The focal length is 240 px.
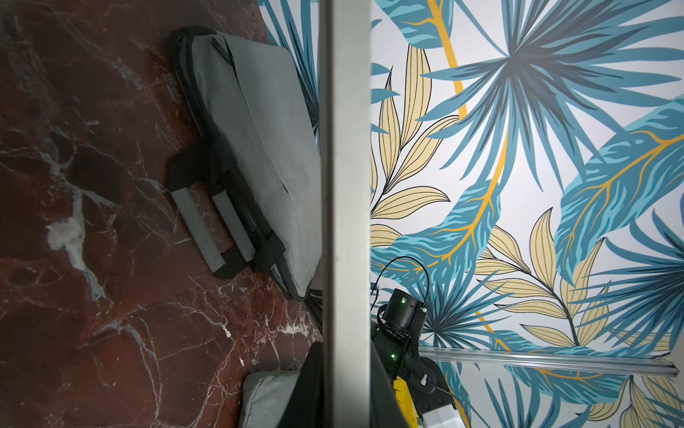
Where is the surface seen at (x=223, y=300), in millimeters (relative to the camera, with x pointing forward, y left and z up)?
(322, 158, -109)

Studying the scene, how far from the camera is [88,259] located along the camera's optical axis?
0.197 m

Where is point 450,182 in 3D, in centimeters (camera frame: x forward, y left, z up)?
(61.2, -27.8, 7.5)

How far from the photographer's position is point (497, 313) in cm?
80.1

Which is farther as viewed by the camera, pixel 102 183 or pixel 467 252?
pixel 467 252

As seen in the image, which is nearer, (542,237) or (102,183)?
(102,183)

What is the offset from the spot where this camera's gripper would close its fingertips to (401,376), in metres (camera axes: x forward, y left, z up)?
(0.287, -0.096, -0.194)

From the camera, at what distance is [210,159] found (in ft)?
1.014

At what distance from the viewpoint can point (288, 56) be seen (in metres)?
0.483

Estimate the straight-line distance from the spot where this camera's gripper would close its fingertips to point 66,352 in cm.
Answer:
22.9

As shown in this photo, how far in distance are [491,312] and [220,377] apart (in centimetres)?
83.5

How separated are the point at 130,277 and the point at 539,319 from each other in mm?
1040

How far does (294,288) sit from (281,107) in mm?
308

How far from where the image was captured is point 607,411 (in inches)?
27.62

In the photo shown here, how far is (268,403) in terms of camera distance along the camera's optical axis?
0.334 meters

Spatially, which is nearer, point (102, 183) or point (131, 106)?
point (102, 183)

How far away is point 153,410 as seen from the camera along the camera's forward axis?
0.758ft

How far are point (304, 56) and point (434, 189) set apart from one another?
431mm

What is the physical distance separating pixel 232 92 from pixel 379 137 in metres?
0.356

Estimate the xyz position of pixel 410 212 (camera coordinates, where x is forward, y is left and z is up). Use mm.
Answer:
(678, -195, 2)

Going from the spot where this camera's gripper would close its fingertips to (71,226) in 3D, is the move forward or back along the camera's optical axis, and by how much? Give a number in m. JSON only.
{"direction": "forward", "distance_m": 0.094}

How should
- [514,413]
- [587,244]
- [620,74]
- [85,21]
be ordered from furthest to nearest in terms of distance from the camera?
[514,413] → [587,244] → [620,74] → [85,21]

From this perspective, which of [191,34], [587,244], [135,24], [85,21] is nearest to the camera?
[85,21]

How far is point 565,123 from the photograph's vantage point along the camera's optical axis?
50.1 cm

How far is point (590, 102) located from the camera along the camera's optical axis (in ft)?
1.556

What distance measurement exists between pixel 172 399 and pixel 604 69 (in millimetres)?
818

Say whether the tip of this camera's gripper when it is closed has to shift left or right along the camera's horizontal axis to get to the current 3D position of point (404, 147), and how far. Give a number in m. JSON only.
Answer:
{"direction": "right", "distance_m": 0.155}
